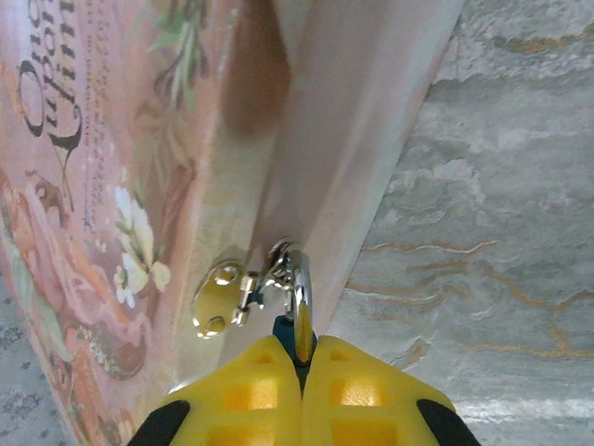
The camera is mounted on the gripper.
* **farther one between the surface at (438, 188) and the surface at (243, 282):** the surface at (438, 188)
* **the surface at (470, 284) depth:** 122 millimetres
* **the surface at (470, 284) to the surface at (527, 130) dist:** 52 millimetres
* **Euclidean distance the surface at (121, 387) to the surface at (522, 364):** 128 millimetres
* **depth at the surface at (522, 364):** 115 millimetres
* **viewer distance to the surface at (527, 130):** 104 millimetres
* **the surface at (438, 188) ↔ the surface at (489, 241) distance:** 24 millimetres
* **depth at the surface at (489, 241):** 116 millimetres
